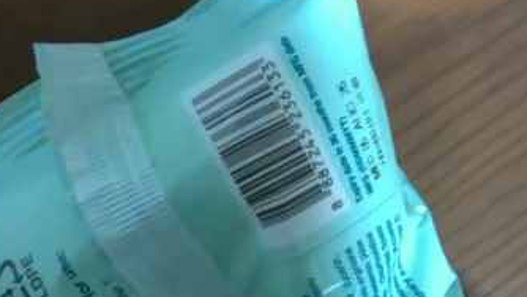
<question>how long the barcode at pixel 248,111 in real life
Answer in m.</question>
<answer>0.029 m.</answer>
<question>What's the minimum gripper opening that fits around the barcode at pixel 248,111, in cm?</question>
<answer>1.8 cm.</answer>
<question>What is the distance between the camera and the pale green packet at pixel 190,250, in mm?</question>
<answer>96 mm.</answer>
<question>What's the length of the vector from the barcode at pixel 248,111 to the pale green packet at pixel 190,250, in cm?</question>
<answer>2.8 cm.</answer>
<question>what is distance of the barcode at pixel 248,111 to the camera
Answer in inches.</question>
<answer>3.7 in.</answer>
